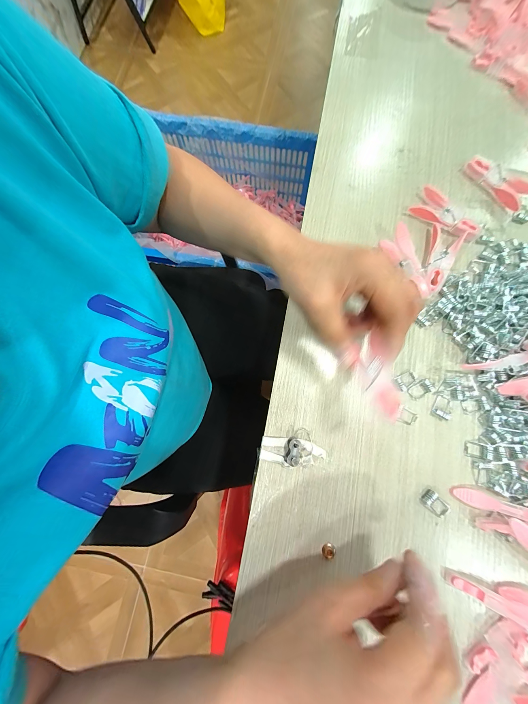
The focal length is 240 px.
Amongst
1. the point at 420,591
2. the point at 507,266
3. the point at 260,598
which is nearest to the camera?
the point at 420,591

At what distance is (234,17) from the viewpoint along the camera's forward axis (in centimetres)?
102.9

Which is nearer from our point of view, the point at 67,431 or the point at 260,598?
the point at 67,431

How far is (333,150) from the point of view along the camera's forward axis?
11.31 inches

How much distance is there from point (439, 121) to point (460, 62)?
105 mm

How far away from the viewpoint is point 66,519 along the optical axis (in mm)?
167

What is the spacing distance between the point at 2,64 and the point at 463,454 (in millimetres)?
421

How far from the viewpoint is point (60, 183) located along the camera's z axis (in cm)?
15.0

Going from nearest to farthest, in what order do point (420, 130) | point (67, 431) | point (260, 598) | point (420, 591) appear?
point (420, 591) → point (67, 431) → point (260, 598) → point (420, 130)

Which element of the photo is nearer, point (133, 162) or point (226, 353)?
point (133, 162)

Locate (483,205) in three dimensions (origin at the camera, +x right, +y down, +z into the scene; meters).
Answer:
(0.259, -0.173, 0.284)

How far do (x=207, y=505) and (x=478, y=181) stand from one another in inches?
42.57

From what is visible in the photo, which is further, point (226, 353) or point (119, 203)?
point (226, 353)

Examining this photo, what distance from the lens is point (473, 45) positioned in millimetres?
318

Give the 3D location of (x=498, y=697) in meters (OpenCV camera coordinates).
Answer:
(0.185, 0.272, 0.189)

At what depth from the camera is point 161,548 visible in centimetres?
84.4

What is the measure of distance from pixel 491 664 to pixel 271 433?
0.25 meters

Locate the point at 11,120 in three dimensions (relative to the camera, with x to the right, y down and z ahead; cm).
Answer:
(-13.3, -12.2, 12.7)

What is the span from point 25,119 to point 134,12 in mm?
1655

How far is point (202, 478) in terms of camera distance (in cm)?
41.5

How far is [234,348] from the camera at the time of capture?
388 mm

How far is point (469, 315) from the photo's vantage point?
25.0 cm

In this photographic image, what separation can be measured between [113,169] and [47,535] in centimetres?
26.9
